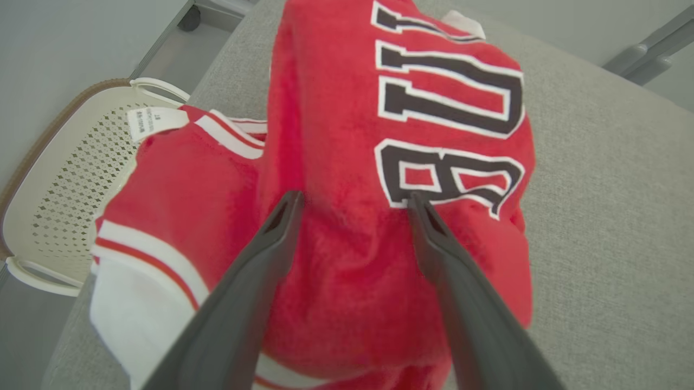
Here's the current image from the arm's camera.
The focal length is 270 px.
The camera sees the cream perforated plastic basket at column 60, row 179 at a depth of 39.9 centimeters.
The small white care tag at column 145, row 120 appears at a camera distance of 15.8 centimeters.
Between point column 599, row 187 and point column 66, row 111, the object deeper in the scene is point column 66, row 111.
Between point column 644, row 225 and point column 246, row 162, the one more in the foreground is point column 246, row 162.
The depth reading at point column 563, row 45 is 55.2 centimeters.
